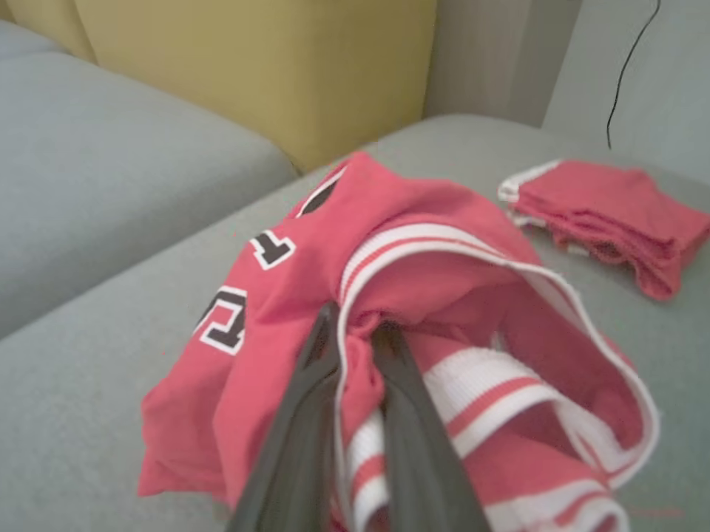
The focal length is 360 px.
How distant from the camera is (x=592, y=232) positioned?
0.31 m

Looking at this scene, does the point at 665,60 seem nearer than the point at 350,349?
No

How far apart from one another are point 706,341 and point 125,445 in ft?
1.43

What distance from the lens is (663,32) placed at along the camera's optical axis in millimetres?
652

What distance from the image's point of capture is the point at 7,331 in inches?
14.65

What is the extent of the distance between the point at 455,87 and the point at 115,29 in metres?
0.94

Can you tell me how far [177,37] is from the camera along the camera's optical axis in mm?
748

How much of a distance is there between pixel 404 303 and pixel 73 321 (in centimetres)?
31.8

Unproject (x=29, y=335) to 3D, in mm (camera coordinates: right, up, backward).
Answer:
(-266, -57, -283)

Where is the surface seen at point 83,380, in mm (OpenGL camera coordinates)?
(-190, -80, -243)

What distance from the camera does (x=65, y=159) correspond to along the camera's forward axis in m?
0.54

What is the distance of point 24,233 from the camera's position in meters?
0.42

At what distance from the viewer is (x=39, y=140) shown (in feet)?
1.97

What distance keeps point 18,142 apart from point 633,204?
88.0cm

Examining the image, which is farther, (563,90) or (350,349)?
(563,90)

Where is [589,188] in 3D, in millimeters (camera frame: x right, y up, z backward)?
(228, 76, -350)

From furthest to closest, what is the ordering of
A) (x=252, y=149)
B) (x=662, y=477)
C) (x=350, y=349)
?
(x=252, y=149)
(x=662, y=477)
(x=350, y=349)

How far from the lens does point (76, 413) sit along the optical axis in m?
0.22

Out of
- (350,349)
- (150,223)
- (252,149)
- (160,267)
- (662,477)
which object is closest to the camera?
(350,349)

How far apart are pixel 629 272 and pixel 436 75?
1.849 ft

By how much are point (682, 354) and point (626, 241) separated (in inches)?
3.88

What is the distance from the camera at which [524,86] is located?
690 mm
